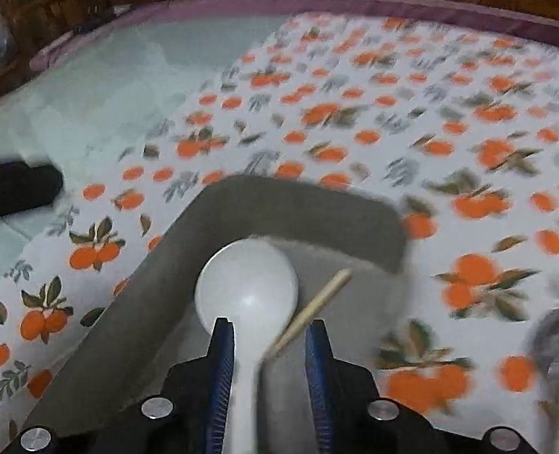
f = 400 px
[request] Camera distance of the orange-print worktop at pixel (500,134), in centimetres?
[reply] 31.4
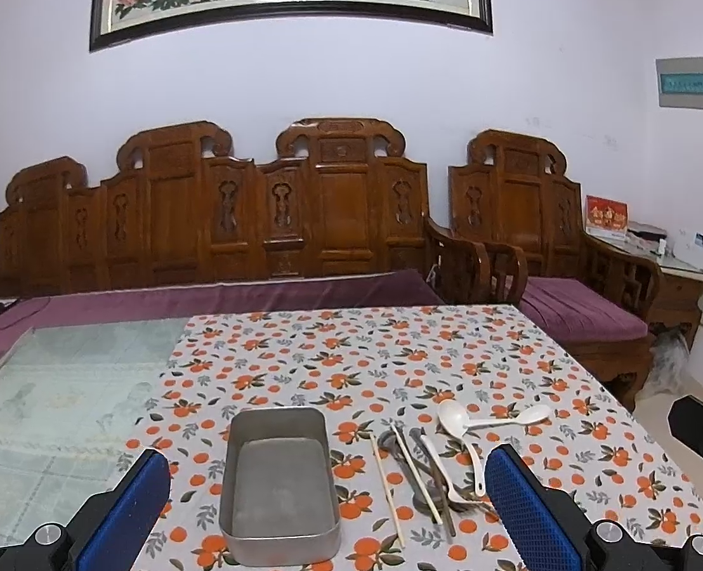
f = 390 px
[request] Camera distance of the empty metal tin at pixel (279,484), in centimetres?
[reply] 42.8
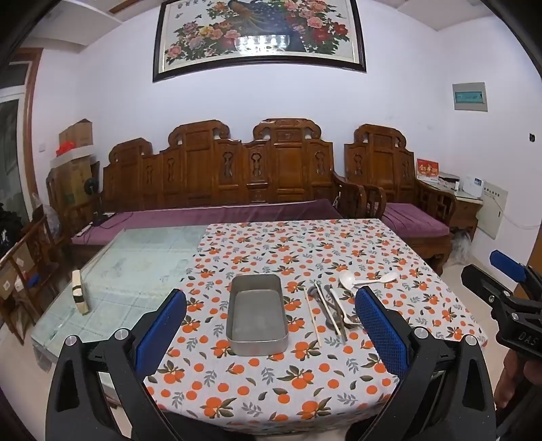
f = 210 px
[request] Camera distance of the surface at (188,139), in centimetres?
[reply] 147.0
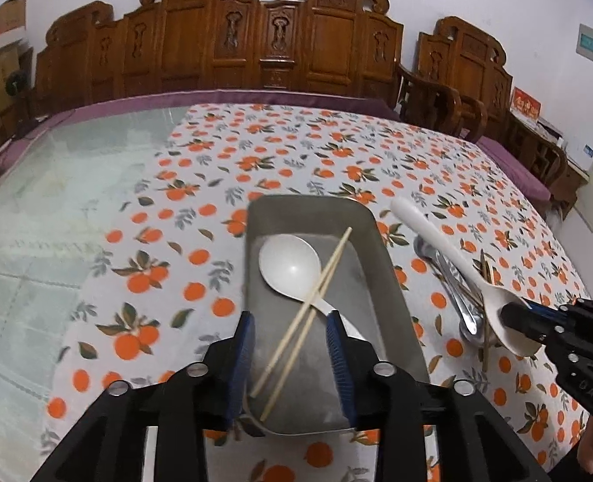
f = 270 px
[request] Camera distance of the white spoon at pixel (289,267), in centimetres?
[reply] 24.4
